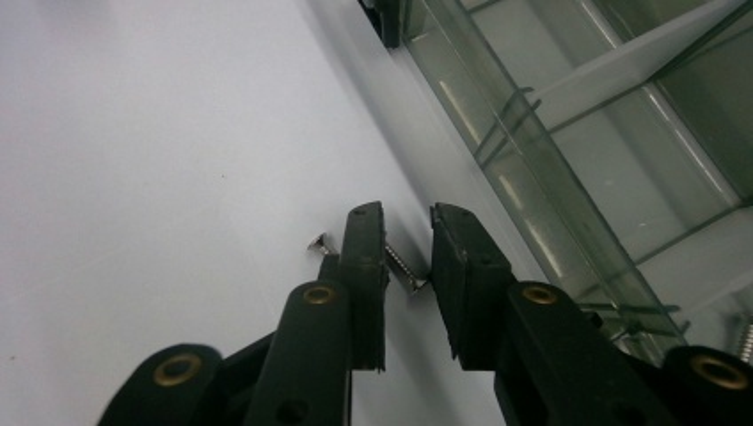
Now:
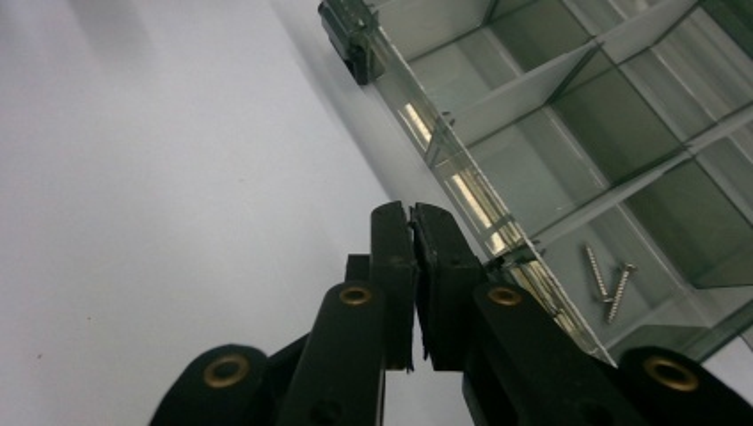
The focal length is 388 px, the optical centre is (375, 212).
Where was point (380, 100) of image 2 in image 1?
[416, 70]
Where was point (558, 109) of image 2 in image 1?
[665, 89]
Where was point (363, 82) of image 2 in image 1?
[392, 44]
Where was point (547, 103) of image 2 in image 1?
[650, 81]
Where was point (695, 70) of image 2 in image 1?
out of view
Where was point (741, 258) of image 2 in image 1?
out of view
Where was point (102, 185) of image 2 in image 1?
[42, 175]
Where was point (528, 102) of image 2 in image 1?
[631, 77]
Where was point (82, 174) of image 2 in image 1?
[17, 160]
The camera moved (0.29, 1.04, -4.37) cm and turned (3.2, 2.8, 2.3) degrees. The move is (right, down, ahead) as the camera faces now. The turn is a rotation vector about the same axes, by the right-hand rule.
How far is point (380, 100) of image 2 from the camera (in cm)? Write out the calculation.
In image 1: (416, 70)
Lens distortion: small
Corrected for the turn = (416, 70) rotated by (-3.2, -2.8, -2.3) degrees = (391, 93)
Disparity in x = 391 - 380 = 11 px
Pixels from centre = 391 - 375 = 16 px
Depth = (focal length * move right - pixels from centre * move ahead) / disparity = (388 * 0.29 - 16 * (-4.37)) / 11 = (112.52 - (-69.92)) / 11 = 182.44 / 11 = 16.6 cm
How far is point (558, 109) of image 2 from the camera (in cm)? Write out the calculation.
In image 1: (665, 89)
Lens distortion: small
Corrected for the turn = (665, 89) rotated by (-3.2, -2.8, -2.3) degrees = (628, 106)
Disparity in x = 628 - 558 = 70 px
Pixels from centre = 628 - 375 = 253 px
Depth = (focal length * move right - pixels from centre * move ahead) / disparity = (388 * 0.29 - 253 * (-4.37)) / 70 = (112.52 - (-1105.61)) / 70 = 1218.13 / 70 = 17.4 cm
